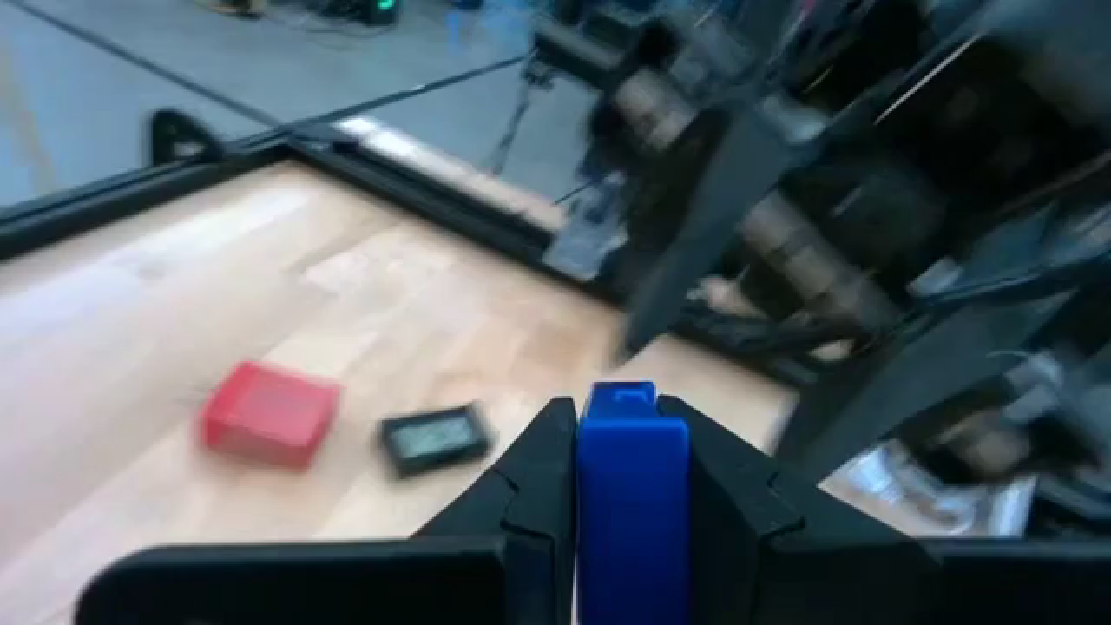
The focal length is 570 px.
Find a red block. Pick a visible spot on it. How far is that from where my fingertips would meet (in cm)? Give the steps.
Where the fingertips would meet: pixel (612, 416), depth ~ 11.0 cm
Red block: pixel (268, 415), depth ~ 28.9 cm
Forward = object depth - fingertip depth = 28.9 - 11.0 = 17.9 cm
Right of the fingertips ~ -16.1 cm
Down from the fingertips ~ 3.1 cm
Total distance = sqrt(forward**2 + right**2 + down**2) = sqrt(17.9**2 + (-16.1)**2 + 3.1**2) = 24.3 cm
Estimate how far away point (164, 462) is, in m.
0.277
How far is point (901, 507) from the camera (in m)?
0.458
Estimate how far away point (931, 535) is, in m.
0.449
